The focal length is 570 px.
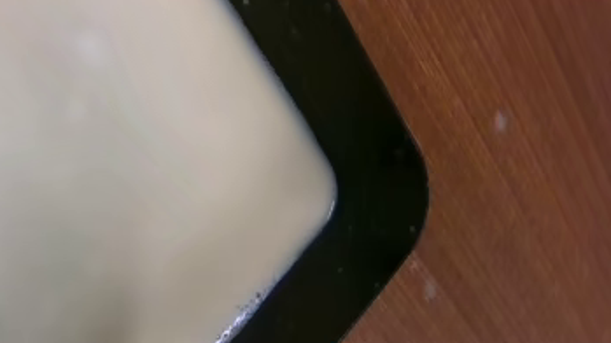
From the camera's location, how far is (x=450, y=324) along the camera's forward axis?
0.28m

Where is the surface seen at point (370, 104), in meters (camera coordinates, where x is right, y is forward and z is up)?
(0.020, 0.188, 0.021)

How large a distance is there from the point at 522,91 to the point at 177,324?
213 millimetres

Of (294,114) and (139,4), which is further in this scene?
(294,114)

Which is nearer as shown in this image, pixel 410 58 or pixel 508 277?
pixel 410 58

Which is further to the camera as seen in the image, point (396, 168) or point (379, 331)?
point (379, 331)

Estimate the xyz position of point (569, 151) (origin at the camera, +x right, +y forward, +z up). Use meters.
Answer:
(0.142, 0.334, 0.010)

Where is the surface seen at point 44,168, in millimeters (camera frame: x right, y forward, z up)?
(-75, 155, 1)

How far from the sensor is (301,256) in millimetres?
210

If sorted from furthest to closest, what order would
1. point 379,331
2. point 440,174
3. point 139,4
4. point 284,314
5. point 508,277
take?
1. point 508,277
2. point 440,174
3. point 379,331
4. point 284,314
5. point 139,4

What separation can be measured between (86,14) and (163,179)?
55mm

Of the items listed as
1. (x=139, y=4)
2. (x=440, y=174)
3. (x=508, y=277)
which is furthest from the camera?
(x=508, y=277)

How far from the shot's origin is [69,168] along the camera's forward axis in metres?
0.16

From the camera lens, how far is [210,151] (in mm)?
189

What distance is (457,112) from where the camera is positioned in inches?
10.80

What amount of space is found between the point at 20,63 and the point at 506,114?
0.23 m

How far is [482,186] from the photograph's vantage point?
0.29m

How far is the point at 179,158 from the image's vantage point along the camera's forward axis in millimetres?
182

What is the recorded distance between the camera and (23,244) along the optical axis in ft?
0.50

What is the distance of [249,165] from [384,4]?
0.309 feet

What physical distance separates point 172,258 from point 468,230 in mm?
157

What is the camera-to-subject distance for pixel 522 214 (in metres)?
0.31

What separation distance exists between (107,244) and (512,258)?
0.22m
